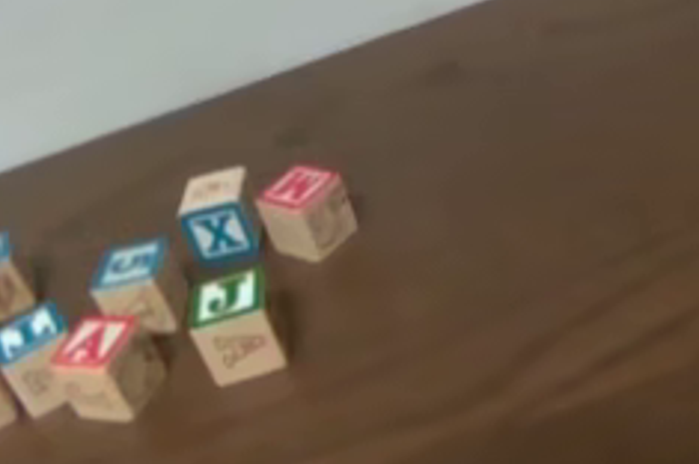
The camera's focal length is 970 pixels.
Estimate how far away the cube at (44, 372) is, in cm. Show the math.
Physical span ≈ 4.0 cm
Edges: (18, 320), (61, 405)
Span in the image = sqrt((61 - 18)^2 + (405 - 320)^2) = 95 px
Depth = focal length * physical span / span in the image = 970 * 4.0 / 95 = 40.8 cm
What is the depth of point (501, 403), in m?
0.332
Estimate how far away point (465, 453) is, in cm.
31.7
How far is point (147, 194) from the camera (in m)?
0.540
